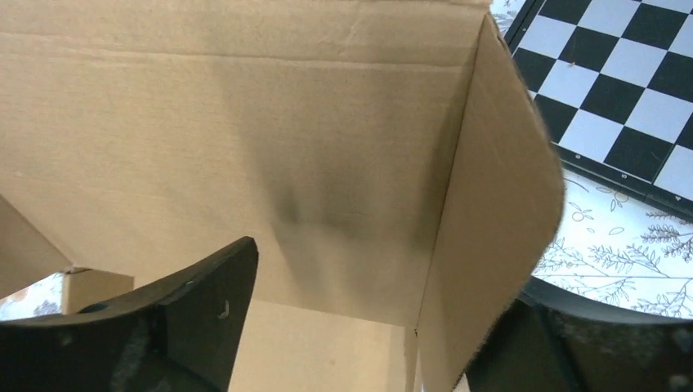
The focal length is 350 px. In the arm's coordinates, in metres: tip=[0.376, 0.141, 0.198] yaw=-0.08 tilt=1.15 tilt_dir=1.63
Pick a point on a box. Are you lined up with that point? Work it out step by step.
Box: pixel (321, 126)
Spot straight below the gripper: (361, 248)
Error right in the picture: about 0.003 m
Error up in the picture: about 0.035 m
Picture right, in the arm's axes = (cos(yaw), sin(yaw)) = (cos(-0.08), sin(-0.08)) = (0.997, -0.080)
Picture up, in the arm's axes = (-sin(yaw), cos(yaw)) = (0.080, 0.997)
Move = error right * picture right + error up * picture up = 0.003 * (0.997, -0.080) + 0.035 * (0.080, 0.997) = (0.006, 0.035) m
New position = tip + move = (0.376, 0.141) + (0.006, 0.035) = (0.382, 0.176) m
Length of the move = sqrt(0.006^2 + 0.035^2) = 0.036 m
Lined up (within 0.02 m)? 0.036 >= 0.02, so no
